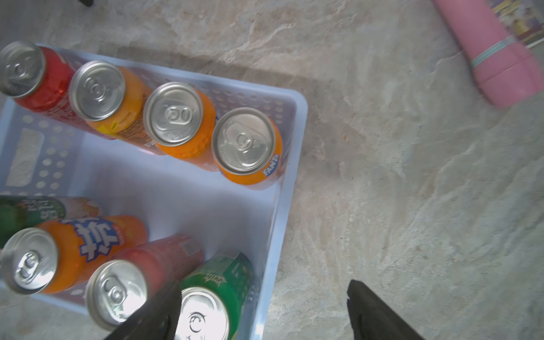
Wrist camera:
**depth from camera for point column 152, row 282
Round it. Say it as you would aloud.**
seventeen centimetres

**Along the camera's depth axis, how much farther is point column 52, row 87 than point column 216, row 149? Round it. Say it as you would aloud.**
three centimetres

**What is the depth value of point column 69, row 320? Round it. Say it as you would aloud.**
twenty-eight centimetres

